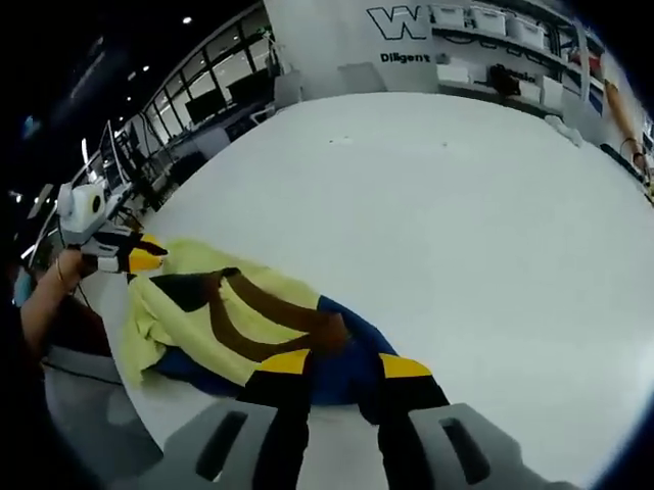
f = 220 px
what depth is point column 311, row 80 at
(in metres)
Looks like 1.80 m.

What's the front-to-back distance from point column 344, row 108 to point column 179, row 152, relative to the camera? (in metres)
Roughly 1.33 m farther from the camera.

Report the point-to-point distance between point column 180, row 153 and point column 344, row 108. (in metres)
It comes to 2.57 m.

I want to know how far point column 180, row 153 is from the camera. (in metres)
Around 1.94 m.

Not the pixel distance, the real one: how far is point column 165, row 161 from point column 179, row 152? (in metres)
Close to 1.99 m.

